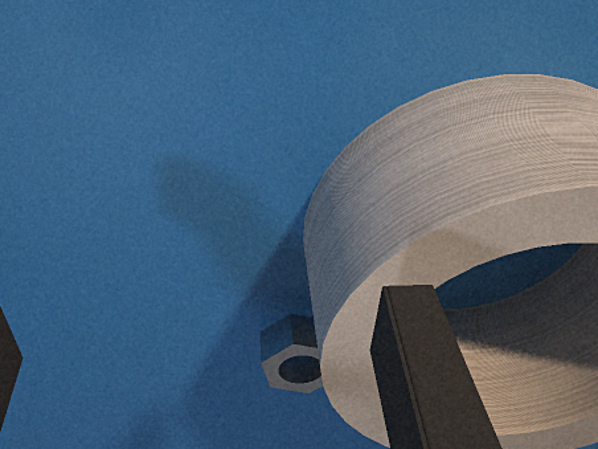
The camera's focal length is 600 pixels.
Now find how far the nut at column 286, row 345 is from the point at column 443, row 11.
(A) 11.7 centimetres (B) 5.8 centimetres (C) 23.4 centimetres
(A)
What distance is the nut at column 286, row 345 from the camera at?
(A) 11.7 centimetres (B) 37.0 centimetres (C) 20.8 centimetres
(C)
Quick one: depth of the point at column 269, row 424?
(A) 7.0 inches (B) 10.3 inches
(B)
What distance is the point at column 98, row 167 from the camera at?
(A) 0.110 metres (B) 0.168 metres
(B)
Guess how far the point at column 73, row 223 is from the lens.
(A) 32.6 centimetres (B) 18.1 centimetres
(B)
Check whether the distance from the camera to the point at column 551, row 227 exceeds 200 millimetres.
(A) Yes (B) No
(B)
